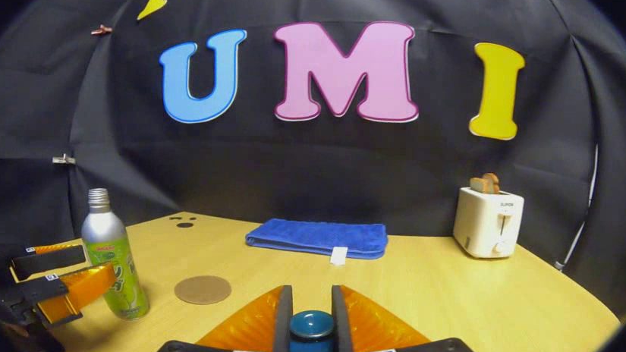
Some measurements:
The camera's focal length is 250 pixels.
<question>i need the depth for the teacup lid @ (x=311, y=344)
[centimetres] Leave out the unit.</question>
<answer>8.5</answer>
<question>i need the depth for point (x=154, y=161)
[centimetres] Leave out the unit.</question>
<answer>79.1</answer>
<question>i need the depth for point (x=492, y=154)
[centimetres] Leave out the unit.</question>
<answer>55.4</answer>
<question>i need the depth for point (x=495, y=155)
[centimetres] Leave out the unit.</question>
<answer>55.1</answer>
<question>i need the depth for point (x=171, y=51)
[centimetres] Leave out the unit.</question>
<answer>63.1</answer>
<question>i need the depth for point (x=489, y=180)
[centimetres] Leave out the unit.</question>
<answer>50.8</answer>
